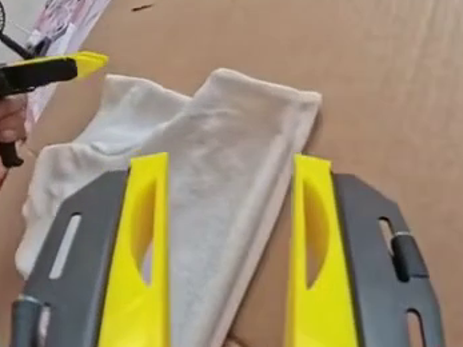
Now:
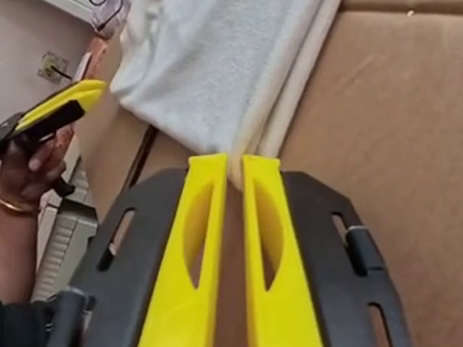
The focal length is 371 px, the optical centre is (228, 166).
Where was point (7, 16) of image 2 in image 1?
out of view
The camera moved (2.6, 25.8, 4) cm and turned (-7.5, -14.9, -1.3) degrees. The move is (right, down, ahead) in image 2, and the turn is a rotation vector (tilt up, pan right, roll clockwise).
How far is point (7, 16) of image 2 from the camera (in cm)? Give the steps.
Same point in image 1: out of view, so can't triangulate
Depth ~ 205.2 cm
